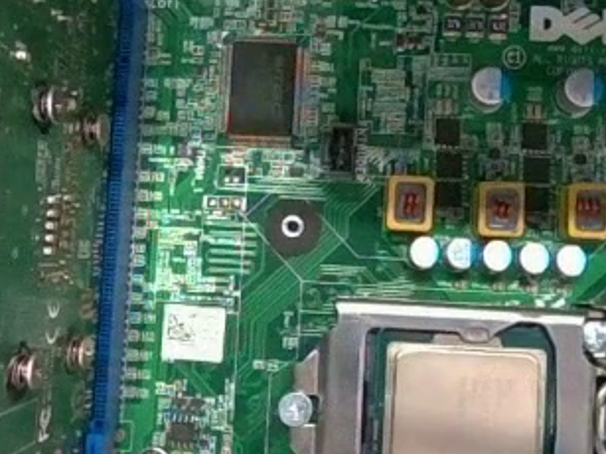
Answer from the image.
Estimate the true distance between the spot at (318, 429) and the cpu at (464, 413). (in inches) Just about 1.2 inches.
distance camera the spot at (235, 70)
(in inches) It's roughly 6.6 inches from the lens.
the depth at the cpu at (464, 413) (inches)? It's 6.2 inches away.
